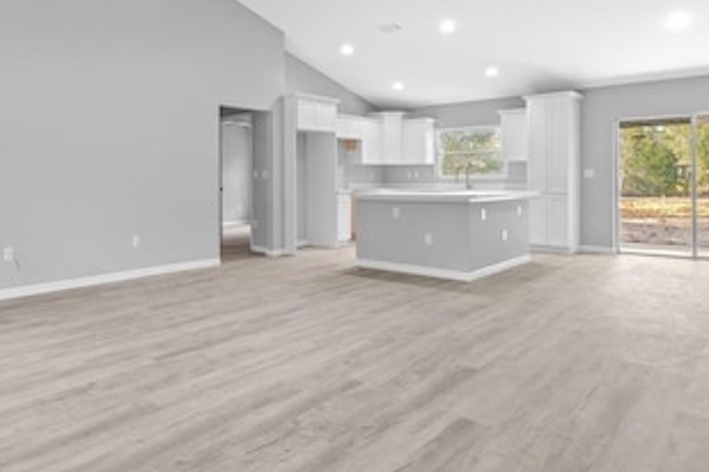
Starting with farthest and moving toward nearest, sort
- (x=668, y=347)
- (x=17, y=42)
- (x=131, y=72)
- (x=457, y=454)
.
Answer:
(x=131, y=72) → (x=17, y=42) → (x=668, y=347) → (x=457, y=454)

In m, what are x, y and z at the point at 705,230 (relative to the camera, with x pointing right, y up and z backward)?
(4.85, 0.16, -8.53)

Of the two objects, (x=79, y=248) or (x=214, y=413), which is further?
(x=79, y=248)

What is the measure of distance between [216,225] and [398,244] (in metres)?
2.24

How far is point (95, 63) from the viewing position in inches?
208

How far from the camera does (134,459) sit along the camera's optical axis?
2159 millimetres

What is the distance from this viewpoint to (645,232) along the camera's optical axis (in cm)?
891

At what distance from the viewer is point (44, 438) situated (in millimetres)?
2288

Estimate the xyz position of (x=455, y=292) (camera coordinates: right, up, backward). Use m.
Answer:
(0.89, -0.50, -5.41)

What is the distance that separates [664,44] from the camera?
6946 millimetres

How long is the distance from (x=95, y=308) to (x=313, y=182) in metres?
4.78

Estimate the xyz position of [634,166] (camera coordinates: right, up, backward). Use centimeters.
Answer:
(397, 109, -852)

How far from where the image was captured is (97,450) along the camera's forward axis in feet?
7.26

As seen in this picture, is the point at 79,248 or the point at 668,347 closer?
the point at 668,347

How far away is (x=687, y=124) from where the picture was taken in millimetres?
8044

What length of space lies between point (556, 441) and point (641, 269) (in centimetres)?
527

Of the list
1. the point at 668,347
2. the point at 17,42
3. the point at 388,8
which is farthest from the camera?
the point at 388,8

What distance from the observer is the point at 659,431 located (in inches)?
104

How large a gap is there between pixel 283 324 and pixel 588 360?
2.01 m

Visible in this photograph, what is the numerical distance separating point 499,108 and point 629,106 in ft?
6.29

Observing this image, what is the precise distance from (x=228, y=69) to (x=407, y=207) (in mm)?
2888

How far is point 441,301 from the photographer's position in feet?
16.4

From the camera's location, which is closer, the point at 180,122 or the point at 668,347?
the point at 668,347
